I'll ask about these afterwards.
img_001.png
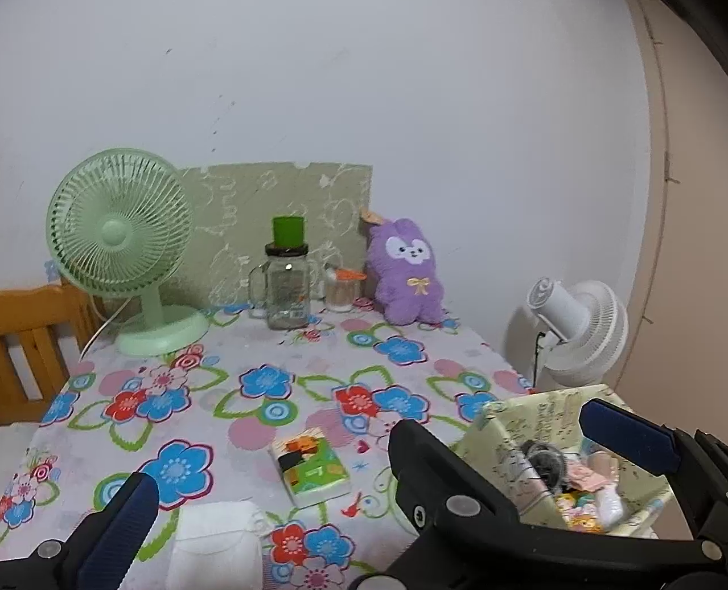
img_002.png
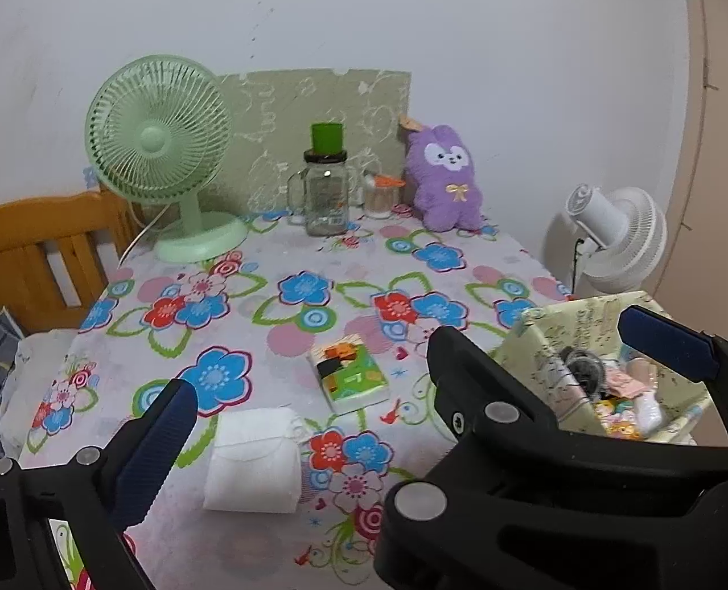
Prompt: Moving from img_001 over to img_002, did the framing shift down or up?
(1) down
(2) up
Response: 1

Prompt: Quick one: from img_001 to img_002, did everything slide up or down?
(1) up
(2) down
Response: 1

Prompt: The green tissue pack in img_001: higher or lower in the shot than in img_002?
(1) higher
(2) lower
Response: 2

